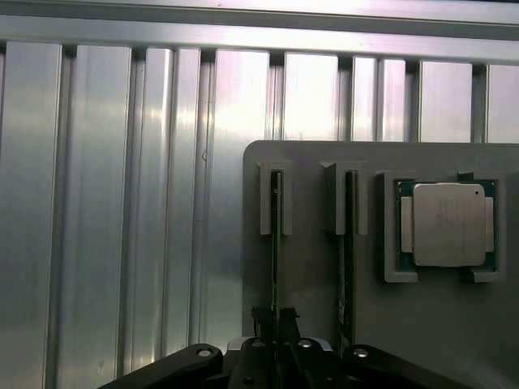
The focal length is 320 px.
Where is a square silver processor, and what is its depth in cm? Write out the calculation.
Pixel: (449, 239)
Edge pixels: (448, 183), (448, 267)
Apparent size = 267 − 183 = 84 px
Physical size ≈ 4.3 cm
Distance from the camera = focal length × physical size ÷ apparent size = 320 × 4.3 ÷ 84 = 16.4 cm
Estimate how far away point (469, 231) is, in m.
0.162
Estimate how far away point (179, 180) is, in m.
0.180
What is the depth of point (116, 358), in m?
0.176
